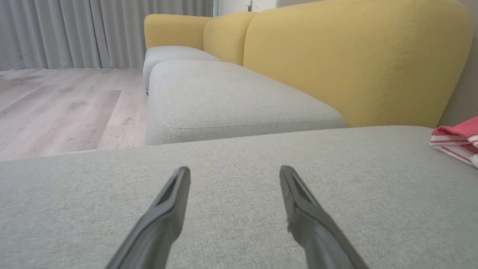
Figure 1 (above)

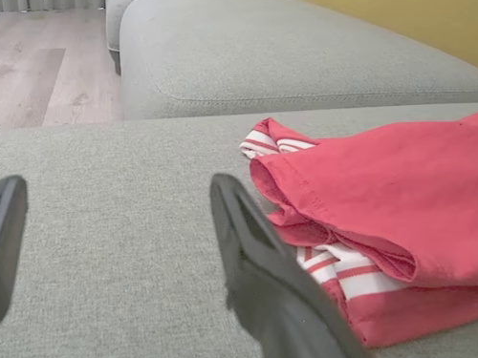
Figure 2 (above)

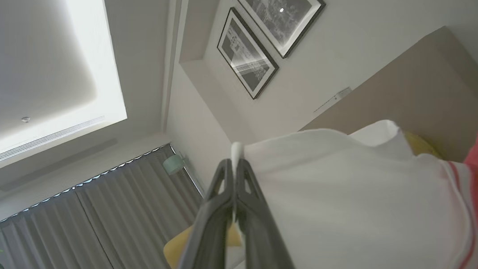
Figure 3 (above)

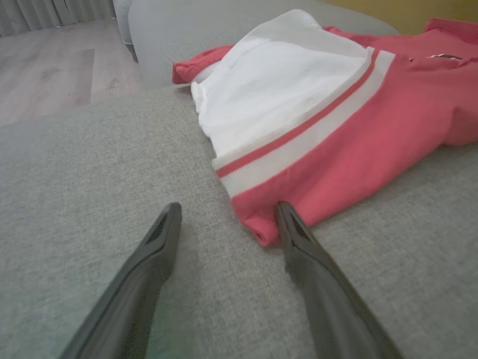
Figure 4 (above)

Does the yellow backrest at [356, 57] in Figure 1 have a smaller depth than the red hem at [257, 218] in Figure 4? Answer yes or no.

no

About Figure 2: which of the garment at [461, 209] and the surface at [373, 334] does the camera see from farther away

the garment at [461, 209]

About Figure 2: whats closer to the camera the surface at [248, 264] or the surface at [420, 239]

the surface at [248, 264]

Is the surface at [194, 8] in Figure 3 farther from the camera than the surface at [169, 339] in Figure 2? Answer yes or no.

yes

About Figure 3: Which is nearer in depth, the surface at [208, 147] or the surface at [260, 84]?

the surface at [260, 84]

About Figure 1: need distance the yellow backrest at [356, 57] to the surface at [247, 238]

697 millimeters

